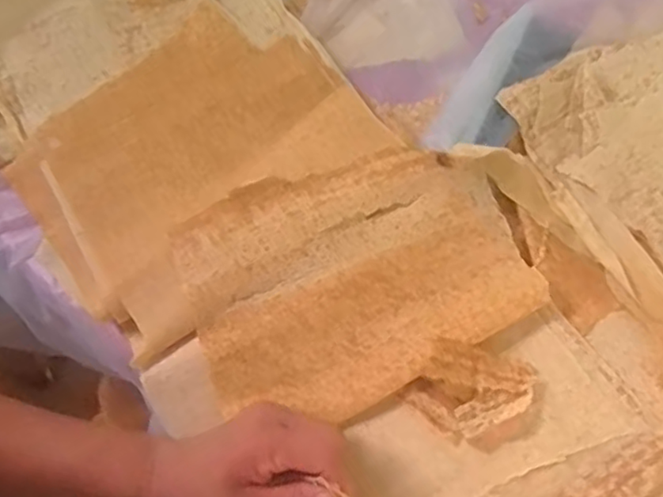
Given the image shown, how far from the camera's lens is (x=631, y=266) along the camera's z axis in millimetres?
474

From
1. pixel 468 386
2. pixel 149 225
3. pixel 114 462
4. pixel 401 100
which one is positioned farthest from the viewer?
pixel 401 100

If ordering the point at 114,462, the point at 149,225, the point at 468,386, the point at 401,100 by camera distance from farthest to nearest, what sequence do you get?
the point at 401,100 > the point at 149,225 > the point at 468,386 > the point at 114,462

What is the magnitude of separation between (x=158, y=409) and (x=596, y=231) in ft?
1.17

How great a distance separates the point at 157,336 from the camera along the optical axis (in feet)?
1.50

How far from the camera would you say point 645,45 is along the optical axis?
57.4 centimetres

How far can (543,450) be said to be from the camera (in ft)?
1.41

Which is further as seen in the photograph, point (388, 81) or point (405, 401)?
point (388, 81)

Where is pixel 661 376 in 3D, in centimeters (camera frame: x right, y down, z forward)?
(23.3, 9.0, 44.7)

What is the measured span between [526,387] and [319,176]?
219 millimetres

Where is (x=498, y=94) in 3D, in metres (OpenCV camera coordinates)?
(0.144, -0.133, 0.542)

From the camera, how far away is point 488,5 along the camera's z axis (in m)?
0.65

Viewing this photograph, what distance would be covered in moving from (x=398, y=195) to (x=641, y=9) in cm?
33.6

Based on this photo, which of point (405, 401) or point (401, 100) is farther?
point (401, 100)

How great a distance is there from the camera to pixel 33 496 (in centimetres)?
38.9

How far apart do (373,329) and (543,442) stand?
5.46 inches

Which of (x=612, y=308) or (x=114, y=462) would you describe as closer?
(x=114, y=462)

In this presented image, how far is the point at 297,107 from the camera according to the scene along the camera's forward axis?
0.55 metres

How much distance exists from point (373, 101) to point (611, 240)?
0.24m

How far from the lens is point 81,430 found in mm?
408

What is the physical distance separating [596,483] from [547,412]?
5.2 centimetres

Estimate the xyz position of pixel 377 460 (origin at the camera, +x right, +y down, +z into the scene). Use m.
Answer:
(0.031, 0.143, 0.429)

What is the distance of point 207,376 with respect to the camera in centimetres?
45.5
